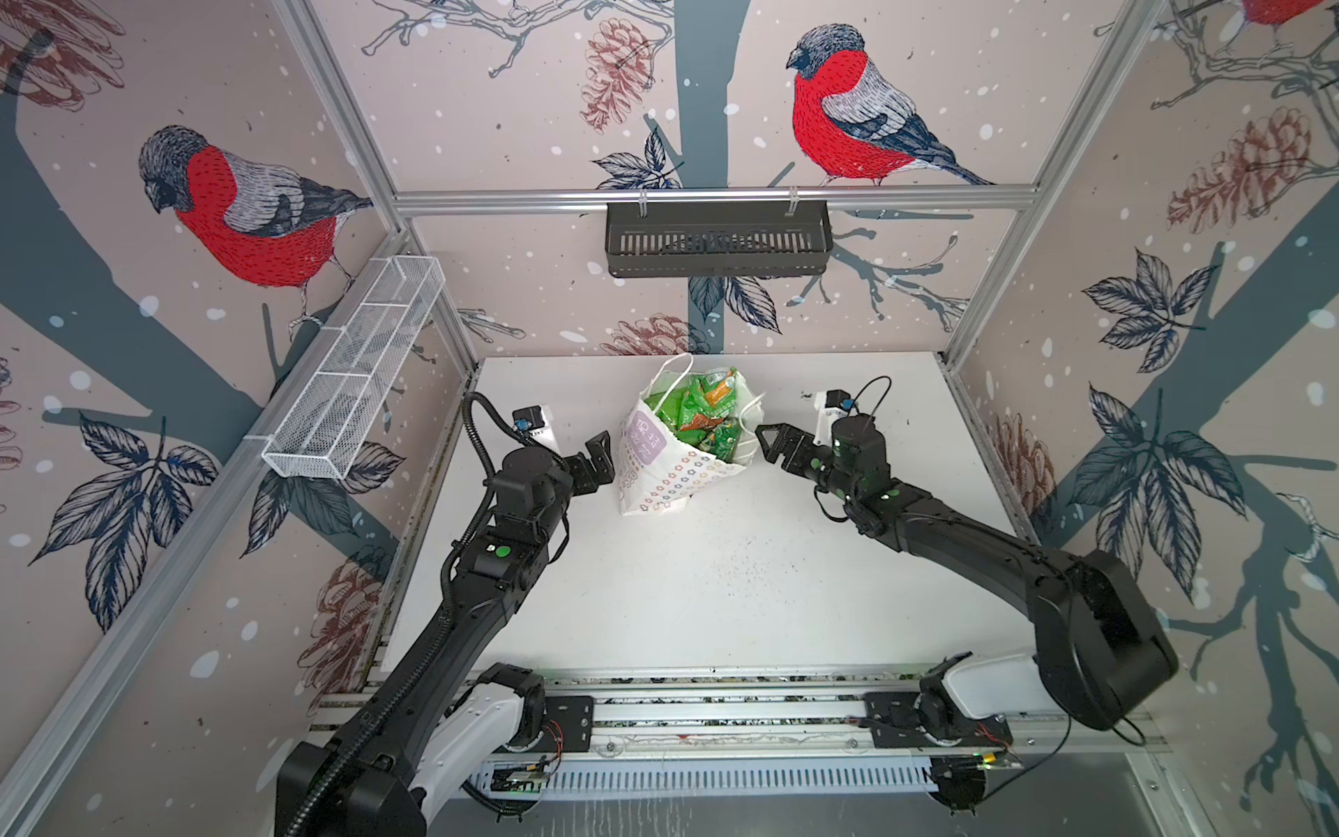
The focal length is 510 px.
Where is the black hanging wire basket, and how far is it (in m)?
(678, 240), 1.076 m
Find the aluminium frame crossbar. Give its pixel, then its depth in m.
(411, 200), 0.935 m
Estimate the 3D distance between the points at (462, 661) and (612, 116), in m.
0.84
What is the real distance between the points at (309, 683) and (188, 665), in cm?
21.0
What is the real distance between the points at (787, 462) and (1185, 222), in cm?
60.5
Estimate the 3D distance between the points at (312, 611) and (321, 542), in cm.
10.1
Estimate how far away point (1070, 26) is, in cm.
76.0
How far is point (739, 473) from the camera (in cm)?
81.5
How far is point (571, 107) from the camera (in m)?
0.85
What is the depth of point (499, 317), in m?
1.17
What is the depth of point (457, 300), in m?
1.14
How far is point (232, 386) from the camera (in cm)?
64.2
